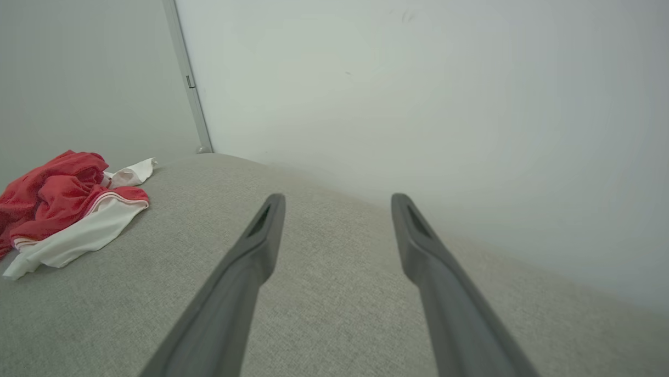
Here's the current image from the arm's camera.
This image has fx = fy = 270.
Which is nearer to the camera, would you say: the surface at (598, 298) or the surface at (287, 165)? Tell me briefly.
Answer: The surface at (598, 298) is closest.
For the surface at (407, 242) and the surface at (73, 52), whose distance to the camera is larger? Tell me briefly.
Answer: Farther: the surface at (73, 52)
Compute the depth of the surface at (307, 370) in camera coordinates. I need it in centimetres. Tell me briefly.
Answer: Around 19.2 cm.
distance from camera to the surface at (49, 266), in centimetres? Tell me briefly.
Answer: 28.2 cm from the camera.
Camera-to-surface at (206, 319) range, in centimetres? Tell me briefly.
Answer: The camera is 6.1 cm from the surface at (206, 319).
Checking: how far is the surface at (307, 370) from the surface at (73, 52), in centimetres? Tell me briefly.
Answer: 84.7 cm
